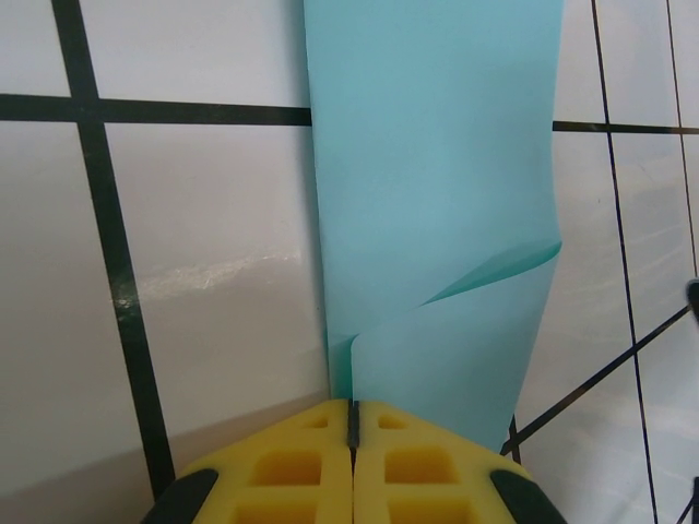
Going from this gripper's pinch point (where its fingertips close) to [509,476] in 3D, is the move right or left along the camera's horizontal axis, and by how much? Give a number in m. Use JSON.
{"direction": "right", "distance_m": 0.022}

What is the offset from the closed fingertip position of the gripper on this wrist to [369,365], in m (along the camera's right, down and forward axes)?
(0.004, -0.011, 0.005)

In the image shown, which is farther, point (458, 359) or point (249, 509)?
point (458, 359)

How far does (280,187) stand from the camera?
0.09 meters

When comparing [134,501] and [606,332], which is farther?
[606,332]

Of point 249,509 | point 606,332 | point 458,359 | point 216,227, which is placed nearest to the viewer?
point 249,509

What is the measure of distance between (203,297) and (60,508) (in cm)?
3.8

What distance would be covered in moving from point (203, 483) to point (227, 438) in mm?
20

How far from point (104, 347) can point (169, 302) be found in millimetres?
12

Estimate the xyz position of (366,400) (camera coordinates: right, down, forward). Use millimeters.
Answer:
(4, 28, 89)

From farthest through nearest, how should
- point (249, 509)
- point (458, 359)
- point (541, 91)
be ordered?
1. point (541, 91)
2. point (458, 359)
3. point (249, 509)

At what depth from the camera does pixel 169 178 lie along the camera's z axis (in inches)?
3.01

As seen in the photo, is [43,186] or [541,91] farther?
[541,91]

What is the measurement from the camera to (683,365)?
0.765 ft

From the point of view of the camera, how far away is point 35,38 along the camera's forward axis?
0.07m

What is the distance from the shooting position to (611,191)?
186 millimetres

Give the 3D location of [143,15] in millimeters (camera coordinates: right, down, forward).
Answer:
(-36, -43, 75)

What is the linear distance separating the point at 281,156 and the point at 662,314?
0.728ft

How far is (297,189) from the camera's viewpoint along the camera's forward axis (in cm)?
9.2

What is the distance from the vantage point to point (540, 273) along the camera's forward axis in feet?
0.47

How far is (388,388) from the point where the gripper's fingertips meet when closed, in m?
0.01

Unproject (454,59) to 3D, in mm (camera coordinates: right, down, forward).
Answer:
(30, -57, 119)

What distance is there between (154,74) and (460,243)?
0.08 m

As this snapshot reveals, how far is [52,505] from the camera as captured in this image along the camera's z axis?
64mm

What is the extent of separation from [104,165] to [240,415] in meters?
0.05

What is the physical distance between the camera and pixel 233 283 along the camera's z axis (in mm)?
83

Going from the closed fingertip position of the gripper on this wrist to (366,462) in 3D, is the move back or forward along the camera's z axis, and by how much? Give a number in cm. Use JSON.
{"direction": "back", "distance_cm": 2.7}
